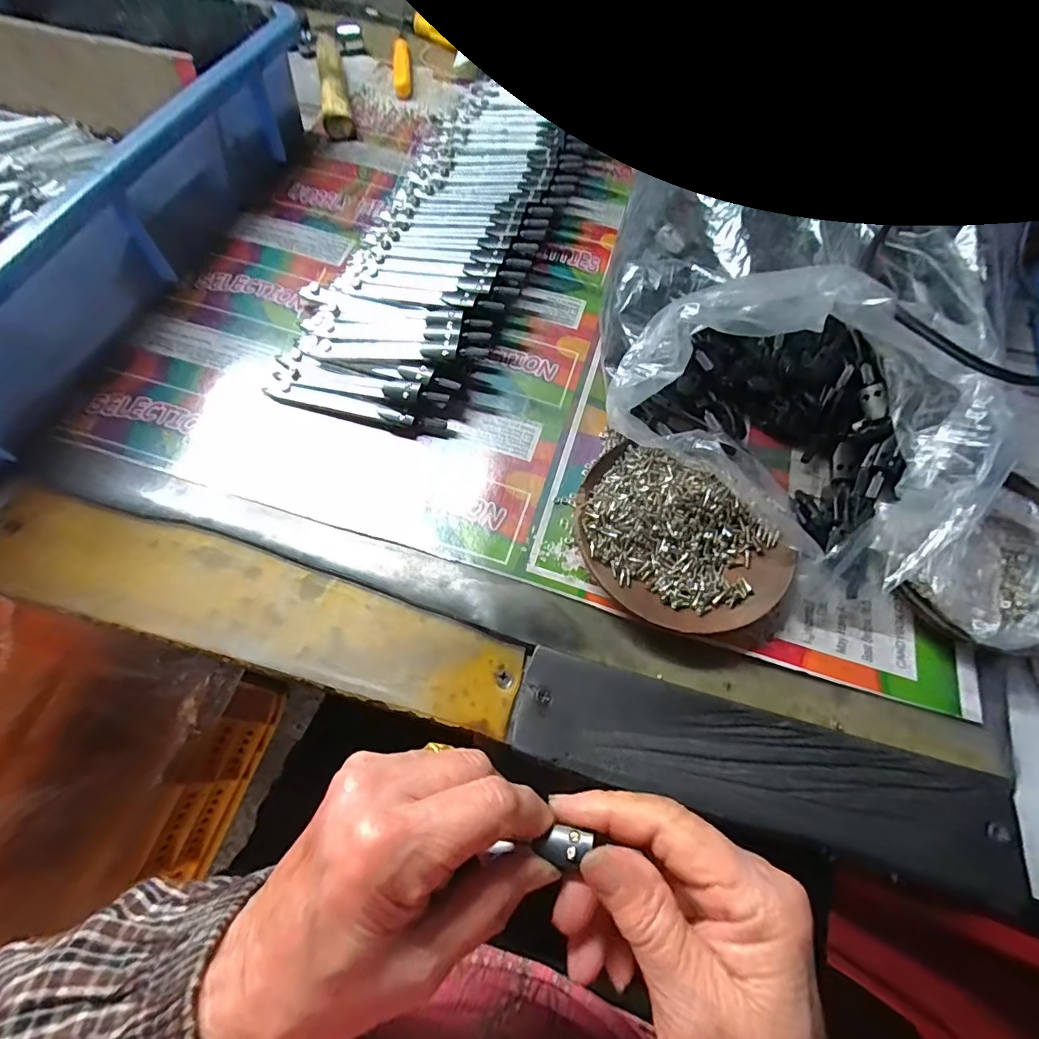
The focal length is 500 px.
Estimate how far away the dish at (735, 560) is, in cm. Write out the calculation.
Edges: (585, 476), (769, 614)
Real size: about 12.3 cm
Apparent size = sqrt((769 - 585)^2 + (614 - 476)^2) = 230 px
Distance = focal length * real size / apparent size = 500 * 12.3 / 230 = 26.7 cm
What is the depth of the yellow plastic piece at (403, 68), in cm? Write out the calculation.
Edges: (400, 36), (404, 100)
Real size: about 5.9 cm
Apparent size = sqrt((404 - 400)^2 + (100 - 36)^2) = 64 px
Distance = focal length * real size / apparent size = 500 * 5.9 / 64 = 46.1 cm
